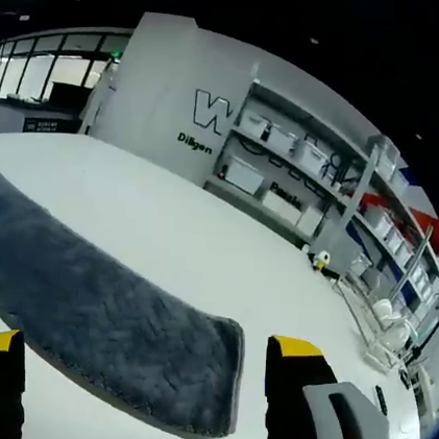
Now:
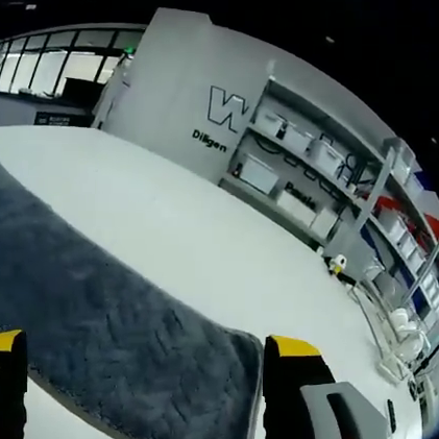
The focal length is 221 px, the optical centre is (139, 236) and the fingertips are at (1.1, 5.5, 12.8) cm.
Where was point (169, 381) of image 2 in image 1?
[160, 356]
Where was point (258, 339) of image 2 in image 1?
[238, 324]
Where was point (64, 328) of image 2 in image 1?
[68, 314]
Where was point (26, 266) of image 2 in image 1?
[31, 262]
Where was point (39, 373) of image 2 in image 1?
[50, 352]
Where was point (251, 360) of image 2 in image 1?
[232, 341]
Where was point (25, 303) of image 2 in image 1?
[34, 294]
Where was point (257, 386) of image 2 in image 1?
[238, 365]
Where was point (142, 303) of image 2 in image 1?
[133, 293]
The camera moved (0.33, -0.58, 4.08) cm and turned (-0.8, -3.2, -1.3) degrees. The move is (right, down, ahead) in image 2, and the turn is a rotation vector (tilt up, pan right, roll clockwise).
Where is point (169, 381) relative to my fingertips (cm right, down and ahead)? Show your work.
Match in image 1: (160, 356)
Lens distortion: too large to triangulate
Depth by eye ≈ 16.5 cm
Right of the camera ≈ 2.7 cm
Down from the camera ≈ 12.9 cm
Offset = (right, down, depth) - fingertips = (2.7, 12.9, 16.5) - (1.1, 5.5, 12.8) = (1.6, 7.4, 3.7) cm
Between the fingers? no
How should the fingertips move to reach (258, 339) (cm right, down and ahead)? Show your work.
Match in image 1: (238, 324)
Lens distortion: too large to triangulate
Depth by eye ≈ 21.9 cm
Right of the camera ≈ 14.5 cm
Down from the camera ≈ 12.5 cm
Offset = (right, down, depth) - fingertips = (14.5, 12.5, 21.9) - (1.1, 5.5, 12.8) = (13.4, 7.0, 9.1) cm
Between the fingers? no
